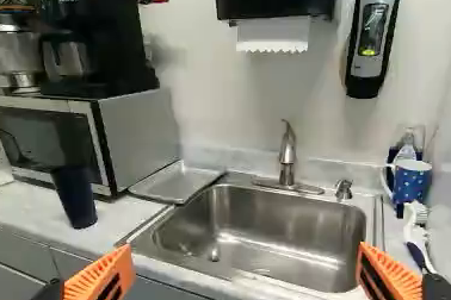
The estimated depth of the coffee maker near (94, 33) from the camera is 80.8 centimetres.
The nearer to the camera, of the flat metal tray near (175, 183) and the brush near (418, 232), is the brush.
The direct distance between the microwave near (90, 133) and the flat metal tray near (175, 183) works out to 30.4 centimetres.
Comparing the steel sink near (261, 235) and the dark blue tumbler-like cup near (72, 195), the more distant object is the steel sink.
